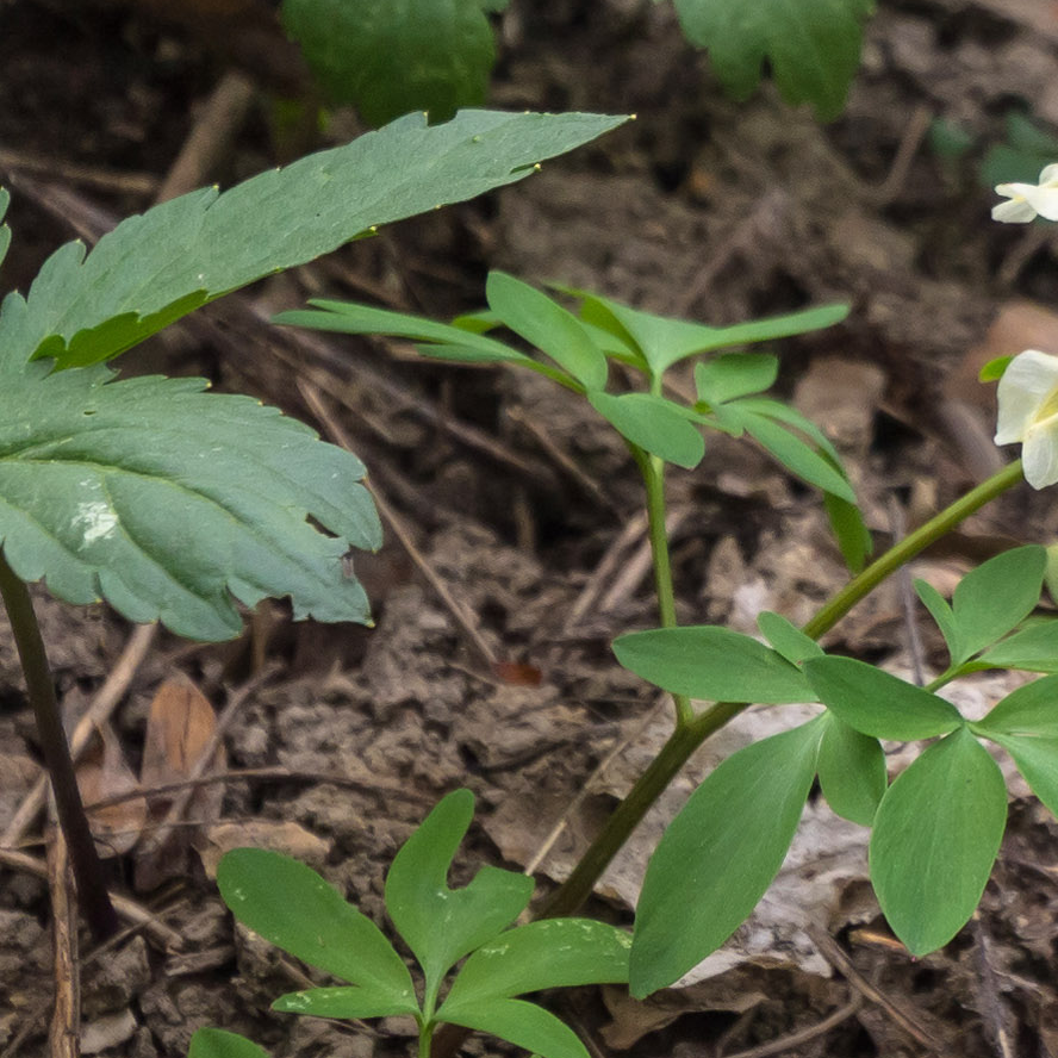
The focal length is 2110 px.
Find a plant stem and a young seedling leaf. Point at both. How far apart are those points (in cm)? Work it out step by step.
Plant stem: pixel (729, 709), depth ≈ 16.9 cm
Young seedling leaf: pixel (266, 229), depth ≈ 16.0 cm
Difference across the image ≈ 5.1 cm
Depth difference = 16.9 - 16.0 = 0.9 cm
Distance = √(difference across the image² + depth difference²) = √(5.1² + 0.9²) = 5.2 cm
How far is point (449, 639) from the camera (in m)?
0.220
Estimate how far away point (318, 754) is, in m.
0.205
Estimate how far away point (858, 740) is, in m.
0.163
